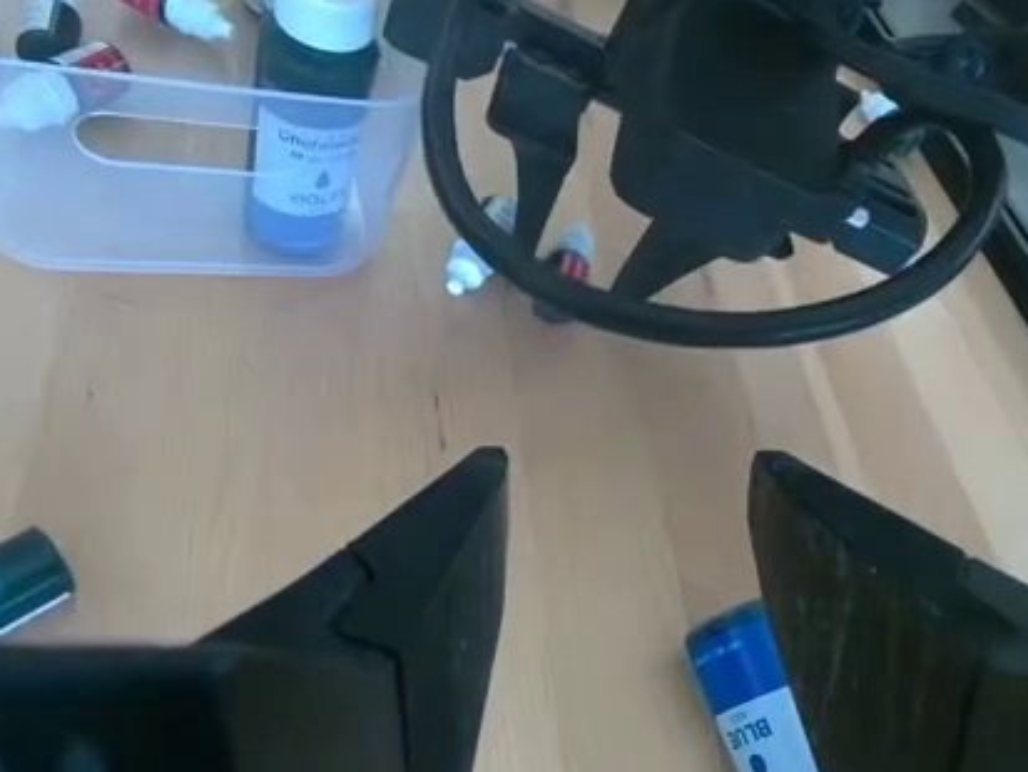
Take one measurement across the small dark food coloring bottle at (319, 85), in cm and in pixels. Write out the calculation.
Physical size ≈ 3.1 cm
Edges: (258, 79), (366, 91)
Apparent size = √((366 − 258)² + (91 − 79)²) = 109 px
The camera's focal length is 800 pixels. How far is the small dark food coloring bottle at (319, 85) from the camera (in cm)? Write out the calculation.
Depth = focal length × physical size ÷ apparent size = 800 × 3.1 ÷ 109 = 22.8 cm
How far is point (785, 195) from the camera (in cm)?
18.2
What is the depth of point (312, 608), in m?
0.063
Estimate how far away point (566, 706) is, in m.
0.220
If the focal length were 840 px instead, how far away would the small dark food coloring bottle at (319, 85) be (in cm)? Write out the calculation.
Depth = focal length × physical size ÷ apparent size = 840 × 3.1 ÷ 109 = 23.9 cm
